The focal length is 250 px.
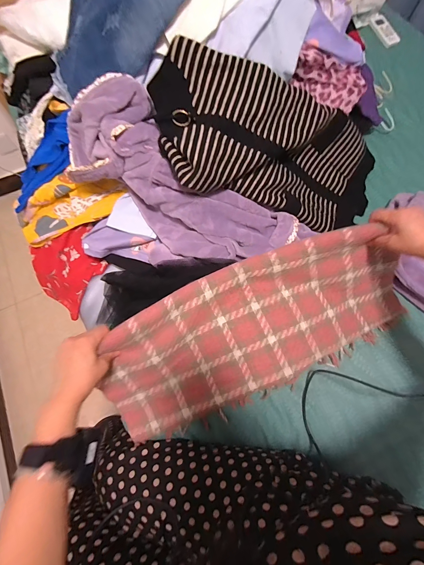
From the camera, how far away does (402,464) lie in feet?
1.573

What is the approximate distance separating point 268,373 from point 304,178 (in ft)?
1.495

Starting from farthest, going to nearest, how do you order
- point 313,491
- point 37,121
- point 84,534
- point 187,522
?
point 37,121, point 84,534, point 187,522, point 313,491

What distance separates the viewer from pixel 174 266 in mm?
526

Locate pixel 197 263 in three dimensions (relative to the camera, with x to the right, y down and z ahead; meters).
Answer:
(-0.032, -0.041, 0.531)

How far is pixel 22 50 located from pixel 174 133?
679 mm

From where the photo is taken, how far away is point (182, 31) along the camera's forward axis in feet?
1.528

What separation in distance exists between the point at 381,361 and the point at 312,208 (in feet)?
1.213

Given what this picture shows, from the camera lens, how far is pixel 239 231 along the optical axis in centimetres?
54.5

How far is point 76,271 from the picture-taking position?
2.071ft

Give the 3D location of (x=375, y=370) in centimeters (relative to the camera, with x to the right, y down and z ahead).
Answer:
(33.7, 18.2, 52.1)

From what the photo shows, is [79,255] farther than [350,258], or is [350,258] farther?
[79,255]

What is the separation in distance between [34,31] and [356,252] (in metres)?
1.017

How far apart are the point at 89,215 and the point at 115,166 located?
0.144m

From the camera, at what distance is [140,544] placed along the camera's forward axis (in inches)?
18.32

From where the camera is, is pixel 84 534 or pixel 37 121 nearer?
pixel 84 534

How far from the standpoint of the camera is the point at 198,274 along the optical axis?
0.541 metres

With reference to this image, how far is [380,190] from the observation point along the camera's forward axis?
0.692 meters

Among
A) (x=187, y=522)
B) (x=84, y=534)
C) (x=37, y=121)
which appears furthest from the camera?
(x=37, y=121)

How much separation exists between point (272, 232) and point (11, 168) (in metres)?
1.323

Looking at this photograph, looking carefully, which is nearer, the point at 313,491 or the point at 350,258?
the point at 313,491

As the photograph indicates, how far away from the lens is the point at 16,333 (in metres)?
1.119

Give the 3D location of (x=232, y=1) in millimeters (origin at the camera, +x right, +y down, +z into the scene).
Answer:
(37, -508, 455)
